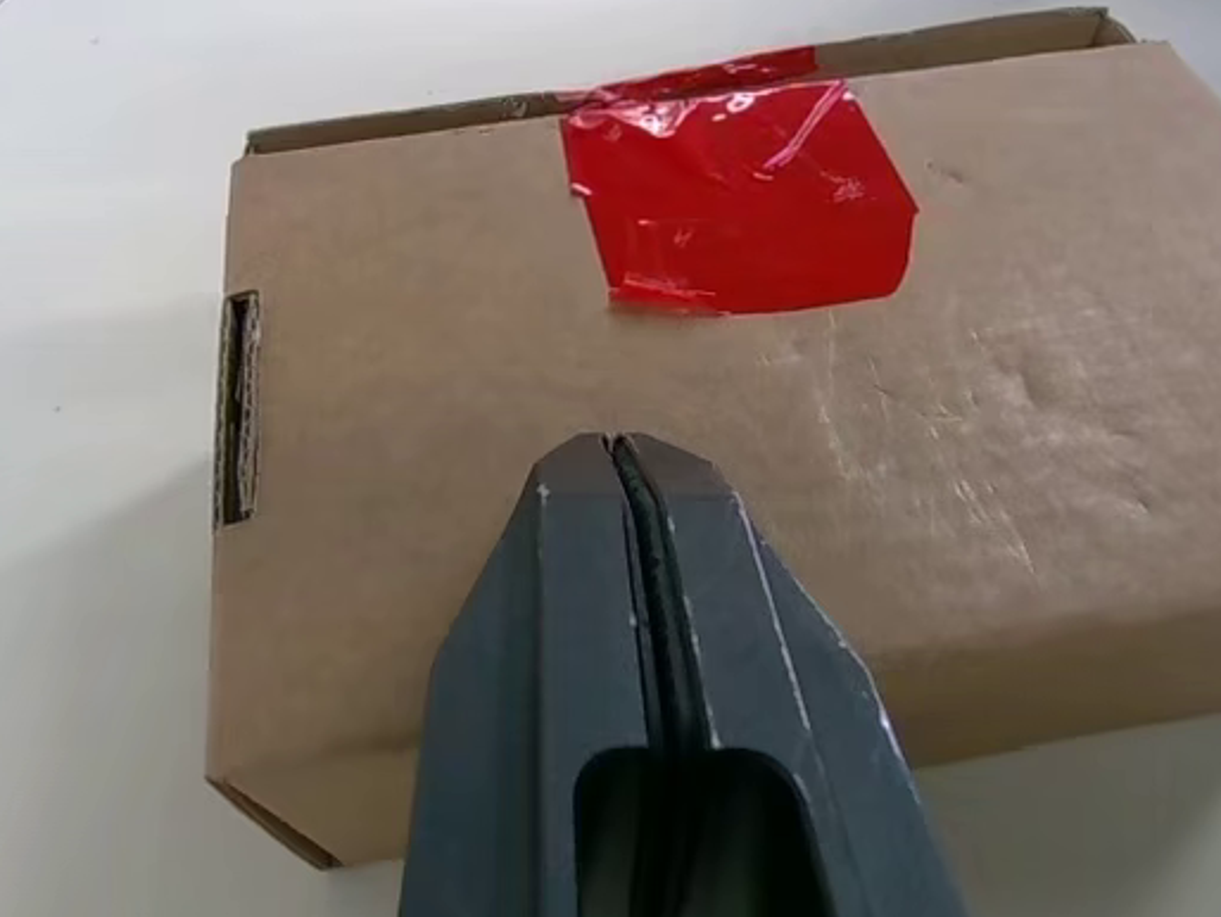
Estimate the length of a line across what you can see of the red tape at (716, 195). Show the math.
Actual size ≈ 4.1 cm
Edges: (591, 221), (891, 161)
Size in the image = √((891 − 591)² + (221 − 161)²) = 306 px
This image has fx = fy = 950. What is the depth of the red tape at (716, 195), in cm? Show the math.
Depth = focal length × actual size / size in the image = 950 × 4.1 / 306 = 12.7 cm
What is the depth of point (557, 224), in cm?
12.2
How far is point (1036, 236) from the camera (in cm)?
11.5
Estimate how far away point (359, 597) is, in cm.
9.3
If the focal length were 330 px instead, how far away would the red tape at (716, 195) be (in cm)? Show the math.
Depth = focal length × actual size / size in the image = 330 × 4.1 / 306 = 4.4 cm
